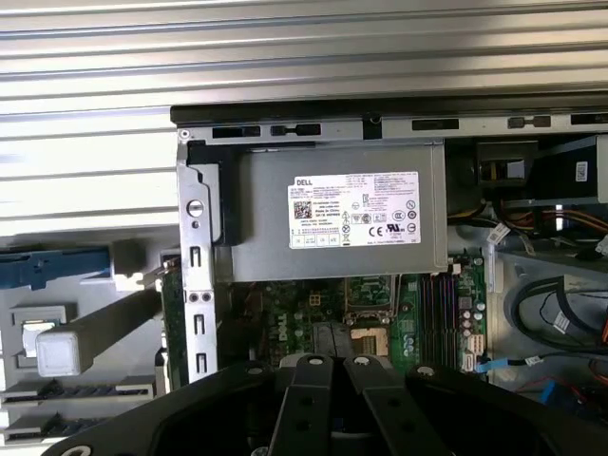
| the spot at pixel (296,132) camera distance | 8.3 in |
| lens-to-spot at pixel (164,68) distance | 14.5 in |
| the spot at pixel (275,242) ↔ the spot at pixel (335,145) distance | 2.6 in |
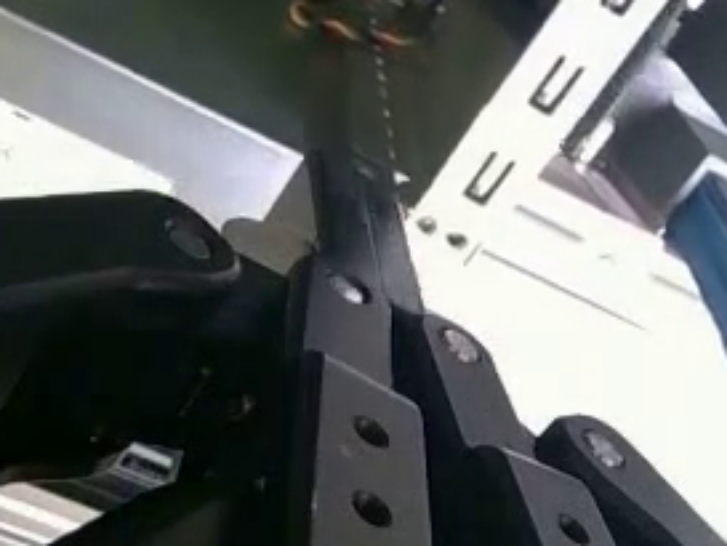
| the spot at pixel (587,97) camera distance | 7.8 in |
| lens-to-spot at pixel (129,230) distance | 4.1 in |
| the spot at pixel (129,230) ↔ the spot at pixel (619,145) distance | 12.2 in |
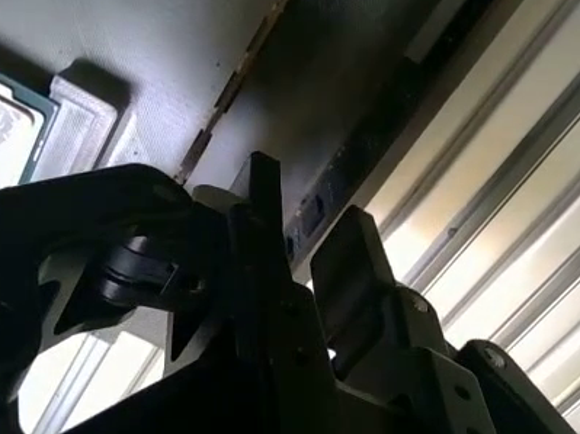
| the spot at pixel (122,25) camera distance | 5.6 in |
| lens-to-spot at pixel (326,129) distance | 6.1 in |
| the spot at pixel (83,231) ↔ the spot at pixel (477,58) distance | 4.5 in |
